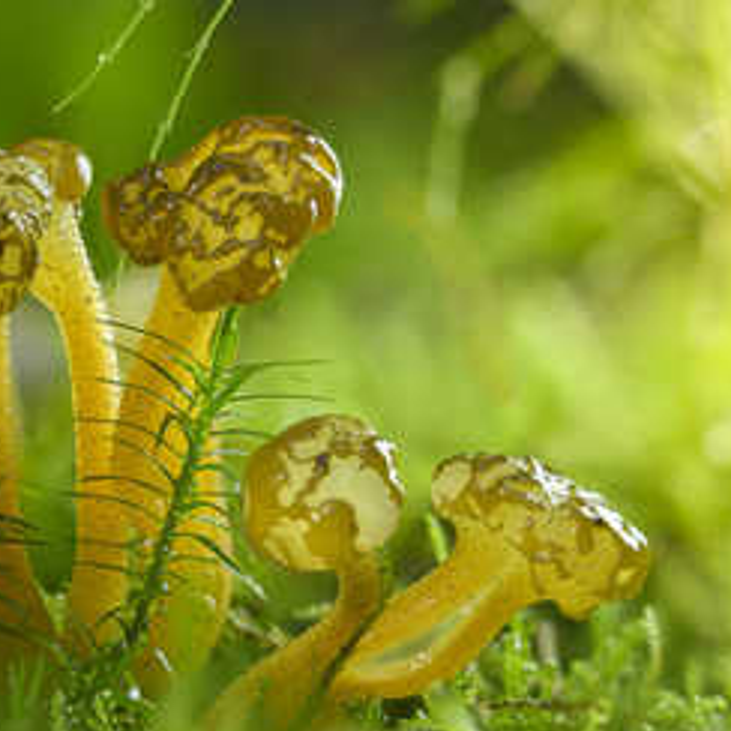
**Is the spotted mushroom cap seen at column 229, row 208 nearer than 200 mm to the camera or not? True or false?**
True.

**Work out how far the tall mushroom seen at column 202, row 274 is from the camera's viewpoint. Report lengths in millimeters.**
160

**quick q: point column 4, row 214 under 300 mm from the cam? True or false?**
True.

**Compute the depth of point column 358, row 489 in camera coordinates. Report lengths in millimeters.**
156

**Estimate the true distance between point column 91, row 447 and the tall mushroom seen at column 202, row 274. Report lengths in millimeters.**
25

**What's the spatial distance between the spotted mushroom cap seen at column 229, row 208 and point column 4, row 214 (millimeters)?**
18

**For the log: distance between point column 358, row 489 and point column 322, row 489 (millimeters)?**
3

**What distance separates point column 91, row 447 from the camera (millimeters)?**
178

